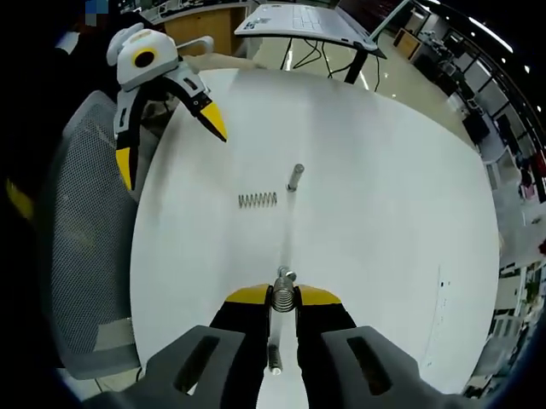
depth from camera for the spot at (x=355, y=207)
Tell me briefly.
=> From the viewpoint of this photo, the spot at (x=355, y=207) is 26.3 centimeters away.
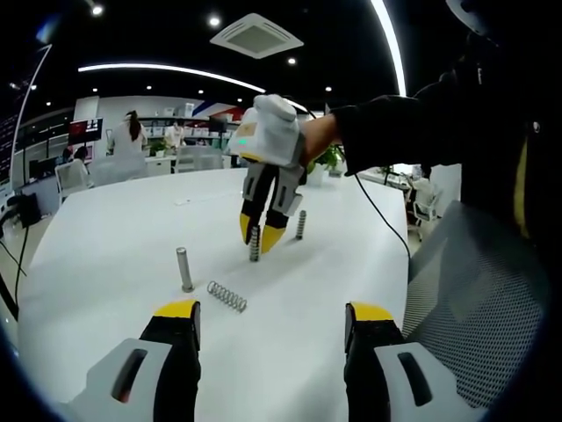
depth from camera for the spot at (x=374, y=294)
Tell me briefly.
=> From the viewpoint of this photo, the spot at (x=374, y=294) is 22.4 centimeters away.
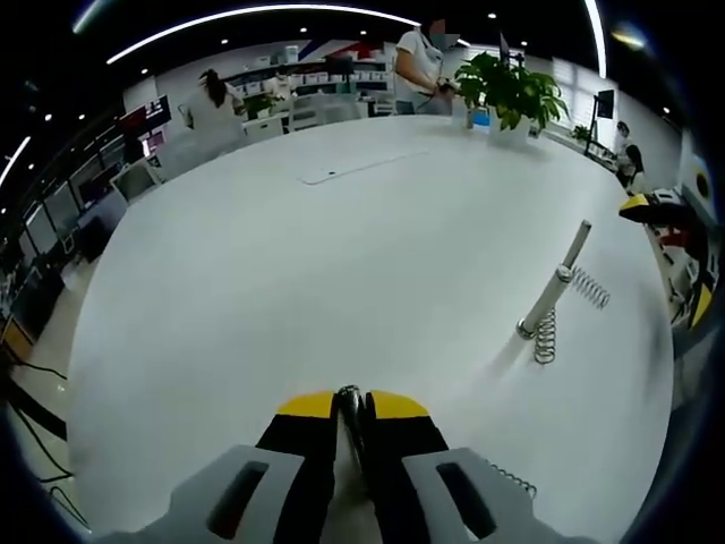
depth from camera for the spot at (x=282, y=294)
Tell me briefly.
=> From the viewpoint of this photo, the spot at (x=282, y=294) is 18.4 centimeters away.
